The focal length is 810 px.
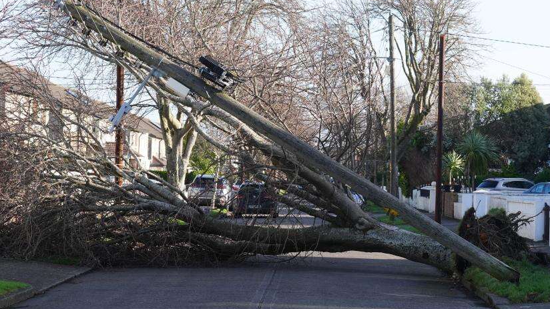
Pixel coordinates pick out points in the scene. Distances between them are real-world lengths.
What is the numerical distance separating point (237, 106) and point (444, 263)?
5.53 metres

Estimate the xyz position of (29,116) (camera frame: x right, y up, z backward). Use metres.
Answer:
(-5.60, 0.87, -18.97)

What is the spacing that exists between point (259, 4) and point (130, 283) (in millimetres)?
22220

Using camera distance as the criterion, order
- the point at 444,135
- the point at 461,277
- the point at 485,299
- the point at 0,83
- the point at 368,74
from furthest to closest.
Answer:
the point at 444,135, the point at 368,74, the point at 0,83, the point at 461,277, the point at 485,299

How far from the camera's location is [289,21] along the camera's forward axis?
33255 millimetres

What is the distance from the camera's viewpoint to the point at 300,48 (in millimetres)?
25360

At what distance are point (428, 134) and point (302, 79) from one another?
3196 centimetres

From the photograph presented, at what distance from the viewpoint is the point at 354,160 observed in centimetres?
2152

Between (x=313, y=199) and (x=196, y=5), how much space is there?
502 inches

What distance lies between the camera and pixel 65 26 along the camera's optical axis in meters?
22.9

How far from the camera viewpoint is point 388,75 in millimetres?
39187

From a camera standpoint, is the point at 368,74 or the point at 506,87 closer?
the point at 368,74

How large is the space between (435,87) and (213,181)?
30.1 meters

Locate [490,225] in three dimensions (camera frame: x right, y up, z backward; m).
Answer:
(4.51, -1.48, -16.76)

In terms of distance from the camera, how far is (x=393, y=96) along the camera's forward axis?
3344 centimetres

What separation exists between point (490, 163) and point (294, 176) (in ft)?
108

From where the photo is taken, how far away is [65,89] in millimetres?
23689

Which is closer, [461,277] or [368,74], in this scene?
[461,277]

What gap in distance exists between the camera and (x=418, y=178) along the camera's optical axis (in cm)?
5504

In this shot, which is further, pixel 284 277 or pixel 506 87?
pixel 506 87

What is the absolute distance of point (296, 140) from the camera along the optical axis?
15050 millimetres

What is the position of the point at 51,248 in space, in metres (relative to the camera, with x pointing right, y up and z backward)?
(-4.83, -2.04, -17.92)

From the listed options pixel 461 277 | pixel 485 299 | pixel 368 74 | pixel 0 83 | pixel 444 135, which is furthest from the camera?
pixel 444 135
